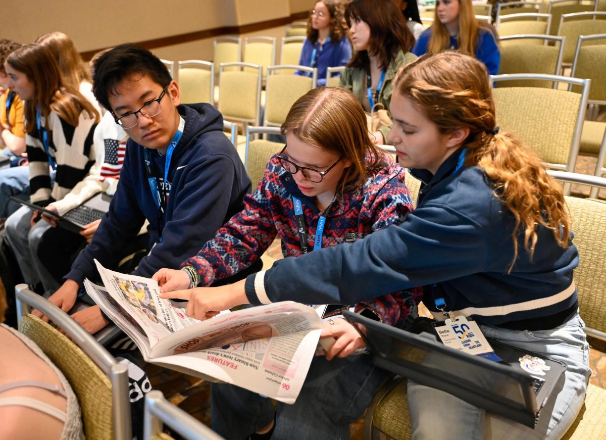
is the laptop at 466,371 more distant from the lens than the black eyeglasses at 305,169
nope
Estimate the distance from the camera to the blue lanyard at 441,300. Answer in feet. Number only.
5.1
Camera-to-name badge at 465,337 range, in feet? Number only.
5.0
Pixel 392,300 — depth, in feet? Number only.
5.1
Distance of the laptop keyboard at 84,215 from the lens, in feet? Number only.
7.8
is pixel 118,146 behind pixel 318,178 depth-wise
yep
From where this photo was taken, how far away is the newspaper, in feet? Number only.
4.7
